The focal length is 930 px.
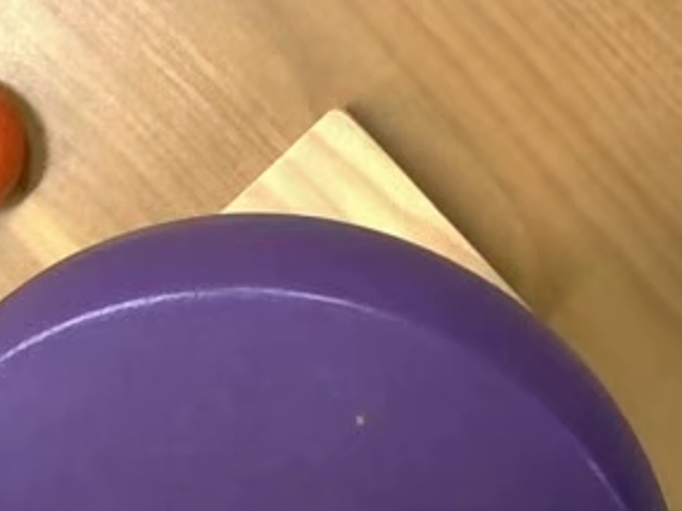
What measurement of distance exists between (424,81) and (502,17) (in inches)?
1.16

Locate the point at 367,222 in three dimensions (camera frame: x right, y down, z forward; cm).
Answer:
(0.7, -1.0, 26.7)

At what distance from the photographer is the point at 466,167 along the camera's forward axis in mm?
284

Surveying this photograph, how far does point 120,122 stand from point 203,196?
0.113ft

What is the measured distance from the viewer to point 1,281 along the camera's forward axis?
0.29m

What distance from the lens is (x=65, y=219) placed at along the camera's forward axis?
0.940 ft

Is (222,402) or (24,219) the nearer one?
(222,402)

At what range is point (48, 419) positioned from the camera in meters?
0.07

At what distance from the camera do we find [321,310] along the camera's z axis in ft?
0.23

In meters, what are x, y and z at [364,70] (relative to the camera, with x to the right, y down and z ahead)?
(0.007, -0.056, 0.280)

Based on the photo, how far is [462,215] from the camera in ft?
0.94

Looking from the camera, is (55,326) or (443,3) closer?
(55,326)

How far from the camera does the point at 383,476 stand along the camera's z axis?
74 mm

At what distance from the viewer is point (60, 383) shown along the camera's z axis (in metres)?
0.07

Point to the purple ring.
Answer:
(272, 462)

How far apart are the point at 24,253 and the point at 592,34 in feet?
0.61

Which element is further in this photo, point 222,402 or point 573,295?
point 573,295
